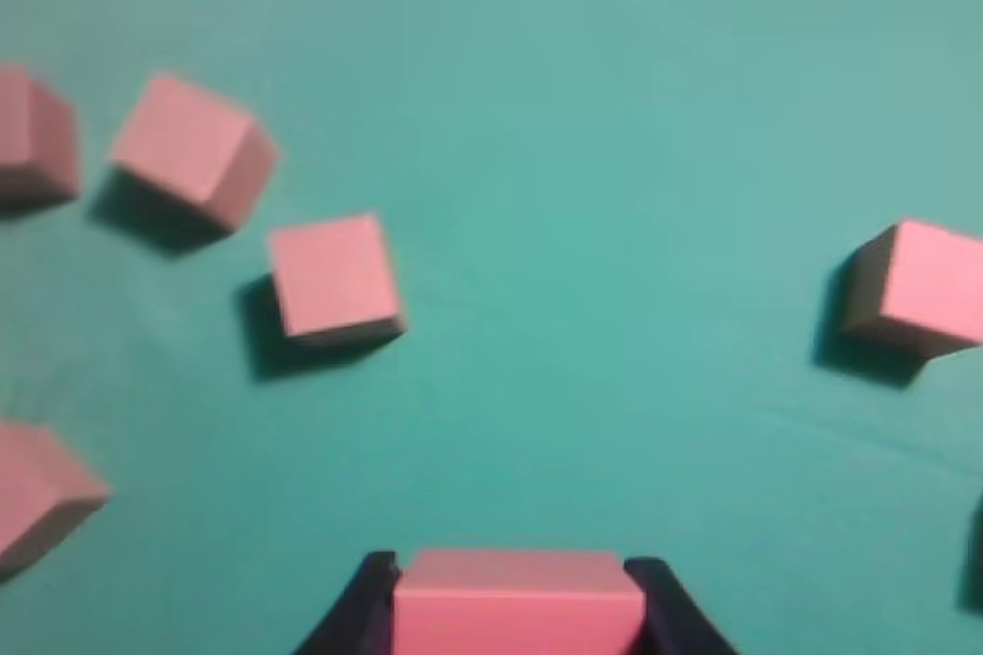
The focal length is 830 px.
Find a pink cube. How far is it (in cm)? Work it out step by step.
Location: (197, 148)
Opposite edges: (172, 196), (227, 101)
Size in pixels = √((227 - 172)² + (196 - 101)²) = 110 px
True size ≈ 3.1 cm
Depth = focal length × true size / size in pixels = 830 × 3.1 / 110 = 23.4 cm
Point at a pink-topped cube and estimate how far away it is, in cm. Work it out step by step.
Location: (926, 280)
Opposite edges: (907, 347), (941, 229)
Size in pixels = √((941 - 907)² + (347 - 229)²) = 123 px
True size ≈ 3.6 cm
Depth = focal length × true size / size in pixels = 830 × 3.6 / 123 = 24.3 cm
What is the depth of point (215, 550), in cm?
24.4
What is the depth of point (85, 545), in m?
0.243
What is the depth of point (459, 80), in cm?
26.8
